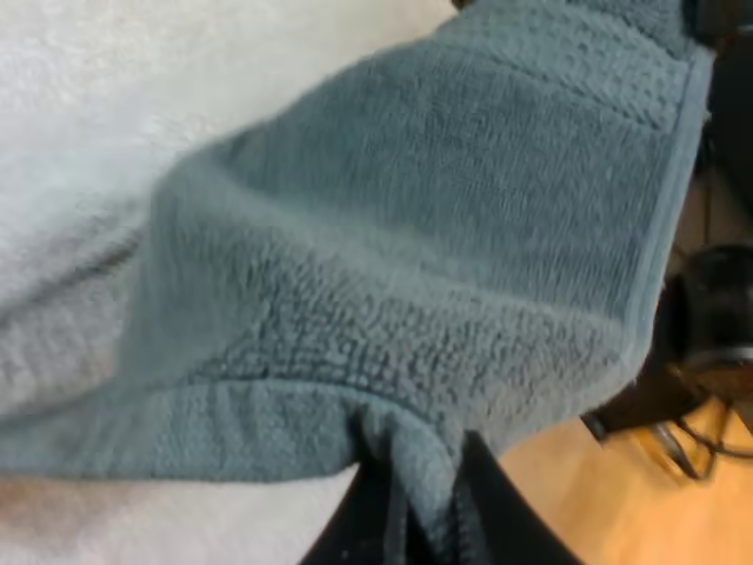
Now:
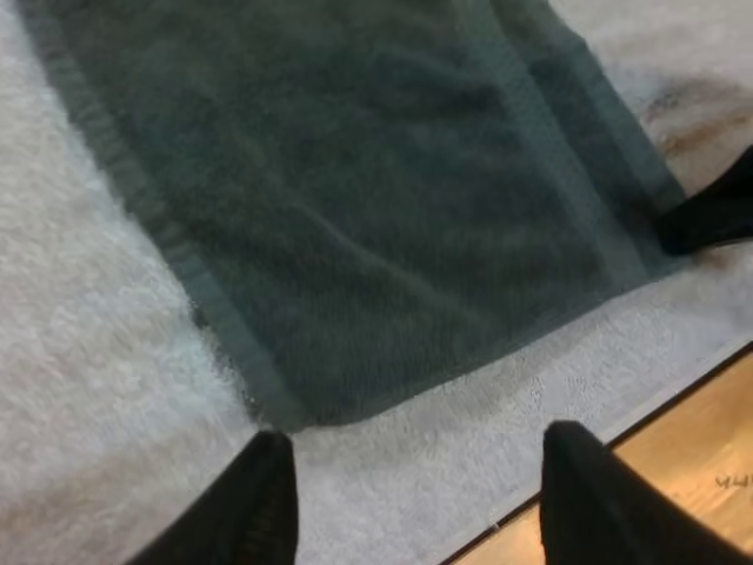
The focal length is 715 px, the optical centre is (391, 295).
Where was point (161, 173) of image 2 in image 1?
out of view
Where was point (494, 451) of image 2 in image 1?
out of view
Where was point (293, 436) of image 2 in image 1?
out of view
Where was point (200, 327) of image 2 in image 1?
out of view
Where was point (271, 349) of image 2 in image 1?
out of view
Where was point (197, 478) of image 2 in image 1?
out of view
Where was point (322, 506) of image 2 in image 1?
out of view
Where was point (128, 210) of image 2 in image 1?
out of view
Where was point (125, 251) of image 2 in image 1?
out of view
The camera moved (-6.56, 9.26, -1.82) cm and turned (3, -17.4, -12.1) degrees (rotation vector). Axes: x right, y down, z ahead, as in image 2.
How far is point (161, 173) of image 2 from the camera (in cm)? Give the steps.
Match in image 1: out of view, so can't triangulate
Estimated depth: about 32.0 cm
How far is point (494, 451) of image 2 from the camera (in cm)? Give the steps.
Match in image 1: out of view, so can't triangulate
Estimated depth: about 34.9 cm
